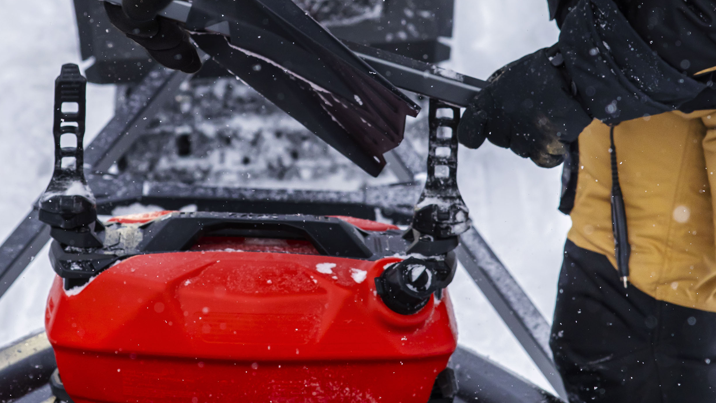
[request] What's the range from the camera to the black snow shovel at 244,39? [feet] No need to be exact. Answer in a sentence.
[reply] It's 4 ft away.
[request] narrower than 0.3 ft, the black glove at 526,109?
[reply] No
